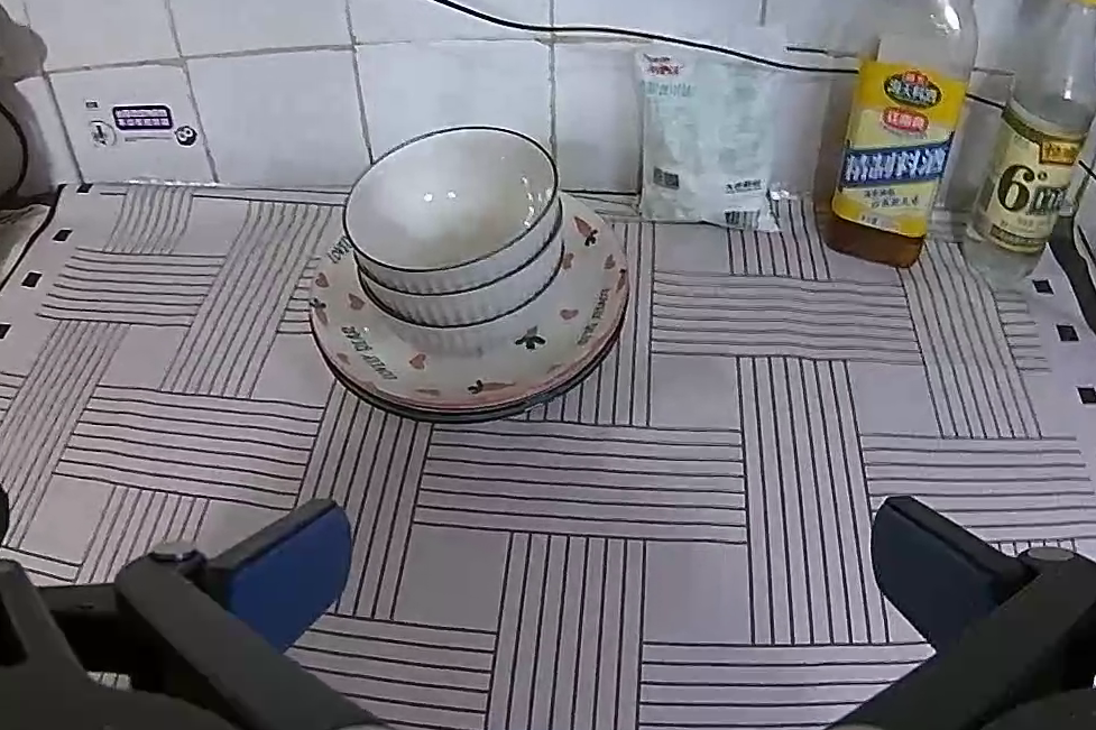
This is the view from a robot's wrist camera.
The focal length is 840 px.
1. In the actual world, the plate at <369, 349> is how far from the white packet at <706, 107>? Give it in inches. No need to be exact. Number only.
11
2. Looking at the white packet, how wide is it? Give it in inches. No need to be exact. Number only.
4
